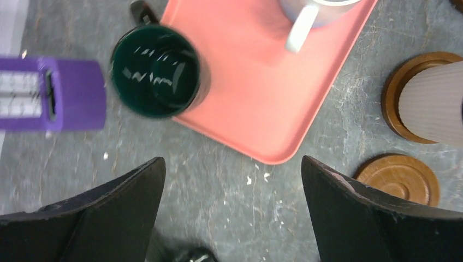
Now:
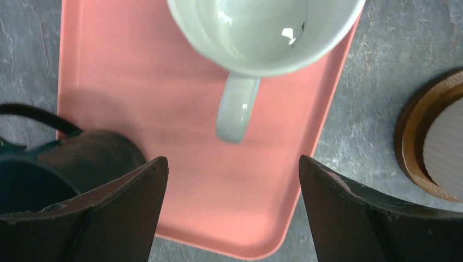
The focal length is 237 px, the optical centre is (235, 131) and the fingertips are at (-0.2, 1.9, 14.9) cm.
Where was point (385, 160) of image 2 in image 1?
[373, 108]
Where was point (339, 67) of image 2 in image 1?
[358, 31]
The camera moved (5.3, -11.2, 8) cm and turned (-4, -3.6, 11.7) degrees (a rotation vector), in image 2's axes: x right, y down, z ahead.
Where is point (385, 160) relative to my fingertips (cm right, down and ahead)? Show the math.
In image 1: (373, 108)
Lens distortion: small
Corrected for the turn = (373, 108) rotated by (4, 3.6, -11.7) degrees = (386, 59)
Disparity in y = 59 - 160 = -101 px
Pixels from centre = 59 - 131 = -72 px
Depth = (focal length * move down - pixels from centre * move ahead) / disparity = (237 * (-11.2) - (-72) * 8) / (-101) = (-2654.4 - (-576)) / (-101) = -2078.4 / (-101) = 20.6 cm
Right of the camera = (x - centre x) * depth / focal length = (385 - 235) * 20.6 / 237 = 13.0 cm
Down from the camera = (y - centre y) * depth / focal length = (160 - 131) * 20.6 / 237 = 2.5 cm
From the fingertips = (right, down, depth) - fingertips = (13.0, 2.5, 20.6) - (-0.2, 1.9, 14.9) = (13.2, 0.6, 5.7) cm
If I closed now, would that point be between the fingertips? no
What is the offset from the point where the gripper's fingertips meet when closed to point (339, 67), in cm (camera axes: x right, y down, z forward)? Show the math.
In image 1: (358, 31)
Lens distortion: small
Corrected for the turn = (358, 31) rotated by (4, 3.6, -11.7) degrees = (356, -19)
Disparity in y = -19 - 67 = -86 px
Pixels from centre = -19 - 131 = -150 px
Depth = (focal length * move down - pixels from centre * move ahead) / disparity = (237 * (-11.2) - (-150) * 8) / (-86) = (-2654.4 - (-1200)) / (-86) = -1454.4 / (-86) = 16.9 cm
Right of the camera = (x - centre x) * depth / focal length = (339 - 235) * 16.9 / 237 = 7.4 cm
Down from the camera = (y - centre y) * depth / focal length = (67 - 131) * 16.9 / 237 = -4.6 cm
From the fingertips = (right, down, depth) - fingertips = (7.4, -4.6, 16.9) - (-0.2, 1.9, 14.9) = (7.6, -6.5, 2.0) cm
If I closed now, would that point be between the fingertips? no
